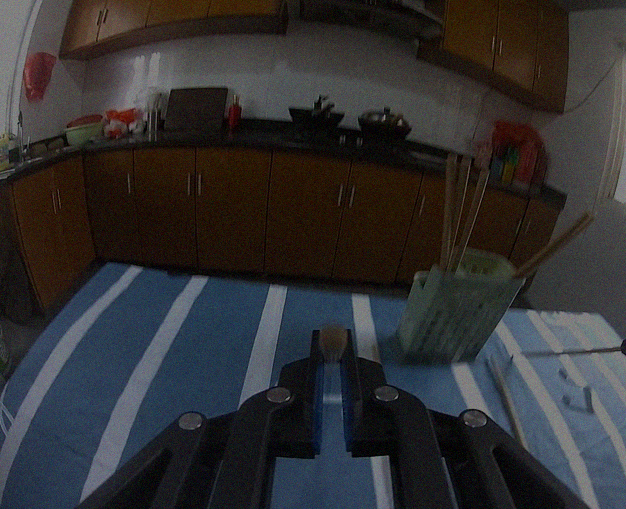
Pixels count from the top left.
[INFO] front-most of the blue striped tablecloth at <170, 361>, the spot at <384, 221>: blue striped tablecloth at <170, 361>
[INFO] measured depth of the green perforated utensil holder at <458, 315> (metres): 0.297
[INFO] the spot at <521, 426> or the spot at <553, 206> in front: spot at <521, 426>
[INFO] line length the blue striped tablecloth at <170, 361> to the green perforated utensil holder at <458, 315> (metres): 0.344
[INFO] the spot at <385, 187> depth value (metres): 1.389
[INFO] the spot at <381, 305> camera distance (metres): 0.446
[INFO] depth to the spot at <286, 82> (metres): 1.617
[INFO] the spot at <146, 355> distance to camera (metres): 0.289
